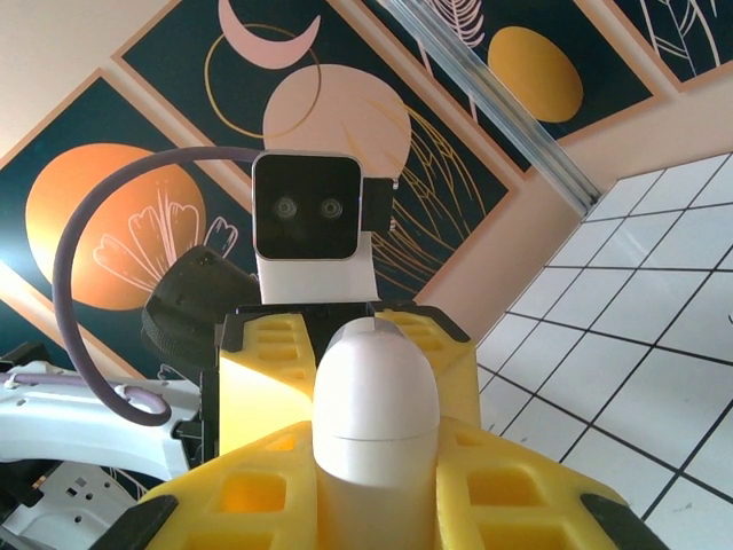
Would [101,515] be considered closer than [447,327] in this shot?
No

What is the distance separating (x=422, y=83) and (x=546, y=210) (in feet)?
1.07

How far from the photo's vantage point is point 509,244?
2.710 ft

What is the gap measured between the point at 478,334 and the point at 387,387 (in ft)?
2.43

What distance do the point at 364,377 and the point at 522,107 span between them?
833mm

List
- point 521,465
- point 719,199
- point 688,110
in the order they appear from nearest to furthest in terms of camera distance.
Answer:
point 521,465, point 719,199, point 688,110

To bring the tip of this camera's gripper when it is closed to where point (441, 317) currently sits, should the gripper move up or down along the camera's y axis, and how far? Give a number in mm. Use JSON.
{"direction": "up", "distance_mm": 21}

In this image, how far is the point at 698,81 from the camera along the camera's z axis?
0.53 m

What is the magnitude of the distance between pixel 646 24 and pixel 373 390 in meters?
0.64

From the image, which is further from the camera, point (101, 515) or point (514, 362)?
point (514, 362)

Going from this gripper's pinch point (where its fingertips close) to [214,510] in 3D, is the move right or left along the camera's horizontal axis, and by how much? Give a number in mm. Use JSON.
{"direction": "left", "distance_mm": 23}

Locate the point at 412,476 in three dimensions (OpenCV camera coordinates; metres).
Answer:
(0.007, 0.030, 0.070)

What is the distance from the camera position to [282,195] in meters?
0.17

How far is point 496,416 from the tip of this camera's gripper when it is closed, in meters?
0.51

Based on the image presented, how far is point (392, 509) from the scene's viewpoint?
2.71 inches

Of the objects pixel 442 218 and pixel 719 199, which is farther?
pixel 442 218

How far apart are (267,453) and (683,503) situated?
363 millimetres

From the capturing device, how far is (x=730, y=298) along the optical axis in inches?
16.11

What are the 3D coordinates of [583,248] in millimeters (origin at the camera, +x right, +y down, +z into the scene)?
(334, -49, 691)

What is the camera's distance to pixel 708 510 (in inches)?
11.87

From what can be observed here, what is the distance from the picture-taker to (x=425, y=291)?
801 mm

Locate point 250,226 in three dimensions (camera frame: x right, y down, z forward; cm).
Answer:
(-19.1, -8.8, 74.7)

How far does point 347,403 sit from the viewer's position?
0.07 meters

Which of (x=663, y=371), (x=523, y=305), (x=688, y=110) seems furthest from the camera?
(x=523, y=305)

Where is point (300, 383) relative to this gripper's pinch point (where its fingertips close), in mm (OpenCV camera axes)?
(-17, -11, 9)

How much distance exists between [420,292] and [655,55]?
0.47m

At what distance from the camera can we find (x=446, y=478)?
0.227 ft
